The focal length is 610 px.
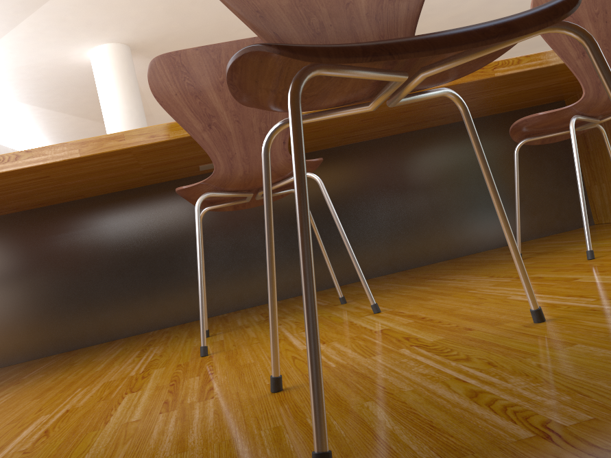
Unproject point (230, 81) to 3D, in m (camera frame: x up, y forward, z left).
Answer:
(0.17, 0.69, 0.09)

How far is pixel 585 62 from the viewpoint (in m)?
1.57

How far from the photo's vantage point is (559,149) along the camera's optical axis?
8.66 ft

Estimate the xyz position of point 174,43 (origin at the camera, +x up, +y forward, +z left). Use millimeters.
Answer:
(2042, 6689, 1442)

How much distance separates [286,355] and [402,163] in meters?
1.55

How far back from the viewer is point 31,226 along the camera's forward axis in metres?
2.29

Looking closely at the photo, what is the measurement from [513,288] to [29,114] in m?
7.82

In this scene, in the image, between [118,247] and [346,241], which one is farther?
[118,247]

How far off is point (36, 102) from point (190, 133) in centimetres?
685

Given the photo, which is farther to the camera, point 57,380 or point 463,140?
point 463,140

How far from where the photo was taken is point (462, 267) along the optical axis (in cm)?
209

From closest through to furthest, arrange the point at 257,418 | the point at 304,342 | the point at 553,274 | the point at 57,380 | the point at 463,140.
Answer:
the point at 257,418
the point at 304,342
the point at 553,274
the point at 57,380
the point at 463,140

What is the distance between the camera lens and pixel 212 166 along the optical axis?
227 cm

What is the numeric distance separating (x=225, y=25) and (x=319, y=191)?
4683 mm

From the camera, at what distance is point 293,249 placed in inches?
96.0

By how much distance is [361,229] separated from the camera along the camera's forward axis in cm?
249

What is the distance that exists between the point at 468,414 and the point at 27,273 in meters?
2.08

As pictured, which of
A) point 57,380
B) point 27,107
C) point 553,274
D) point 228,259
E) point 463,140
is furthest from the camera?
point 27,107

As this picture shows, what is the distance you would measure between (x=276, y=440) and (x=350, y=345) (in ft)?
1.51

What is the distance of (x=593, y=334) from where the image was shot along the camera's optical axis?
775 millimetres

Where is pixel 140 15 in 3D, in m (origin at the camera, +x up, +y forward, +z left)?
(2.07, 5.88, 1.60)

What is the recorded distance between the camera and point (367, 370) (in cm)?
86

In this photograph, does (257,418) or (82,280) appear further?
(82,280)
